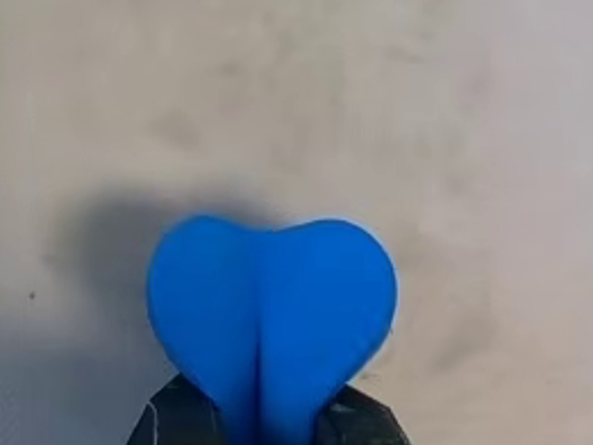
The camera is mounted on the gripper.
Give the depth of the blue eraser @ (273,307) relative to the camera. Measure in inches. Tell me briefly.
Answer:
Approximately 4.2 in.
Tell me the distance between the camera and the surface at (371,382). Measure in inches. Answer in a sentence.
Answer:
It's about 5.2 in away.
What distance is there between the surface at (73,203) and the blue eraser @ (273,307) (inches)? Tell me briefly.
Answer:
Somewhere around 1.4 in.
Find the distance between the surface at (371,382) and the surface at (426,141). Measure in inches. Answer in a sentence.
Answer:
They're about 1.4 in apart.
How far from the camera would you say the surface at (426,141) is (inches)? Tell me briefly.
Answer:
Maybe 5.3 in.
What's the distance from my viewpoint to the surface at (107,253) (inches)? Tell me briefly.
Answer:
About 5.0 in from the camera.
